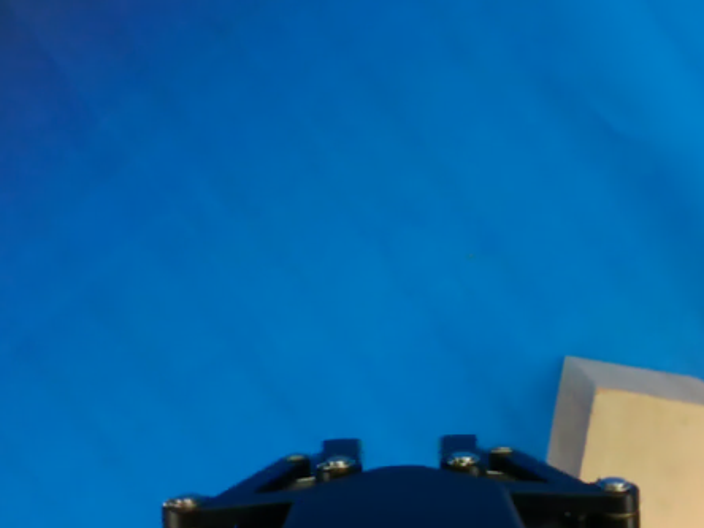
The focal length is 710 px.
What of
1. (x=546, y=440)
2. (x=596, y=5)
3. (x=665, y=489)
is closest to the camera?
(x=665, y=489)

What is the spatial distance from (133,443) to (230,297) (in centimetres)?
9.1

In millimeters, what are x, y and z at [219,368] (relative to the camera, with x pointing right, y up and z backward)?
(-66, -52, -362)

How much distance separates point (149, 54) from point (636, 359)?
272mm

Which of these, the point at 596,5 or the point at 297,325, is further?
the point at 297,325

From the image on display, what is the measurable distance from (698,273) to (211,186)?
0.23 m

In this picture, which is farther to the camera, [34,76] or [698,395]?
[34,76]

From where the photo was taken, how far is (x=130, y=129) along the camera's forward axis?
0.35 metres

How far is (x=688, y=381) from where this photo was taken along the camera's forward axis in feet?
1.04

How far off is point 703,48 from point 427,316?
0.575ft

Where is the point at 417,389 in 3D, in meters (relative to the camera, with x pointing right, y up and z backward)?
(0.032, -0.061, -0.350)

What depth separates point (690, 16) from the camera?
1.025 feet

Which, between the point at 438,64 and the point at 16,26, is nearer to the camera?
the point at 438,64

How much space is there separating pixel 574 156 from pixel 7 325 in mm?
291

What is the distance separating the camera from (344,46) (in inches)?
13.21

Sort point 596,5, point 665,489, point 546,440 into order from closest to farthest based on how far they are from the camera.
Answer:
point 665,489 → point 596,5 → point 546,440

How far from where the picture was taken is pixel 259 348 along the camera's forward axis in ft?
1.18

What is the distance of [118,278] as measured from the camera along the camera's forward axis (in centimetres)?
36.4

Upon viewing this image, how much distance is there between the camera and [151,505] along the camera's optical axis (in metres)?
0.38

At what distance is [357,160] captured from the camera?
0.34 metres

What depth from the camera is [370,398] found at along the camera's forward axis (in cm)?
35.3

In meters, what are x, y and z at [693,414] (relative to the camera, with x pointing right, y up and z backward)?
(0.134, -0.059, -0.274)

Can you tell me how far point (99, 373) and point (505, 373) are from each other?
0.665 ft
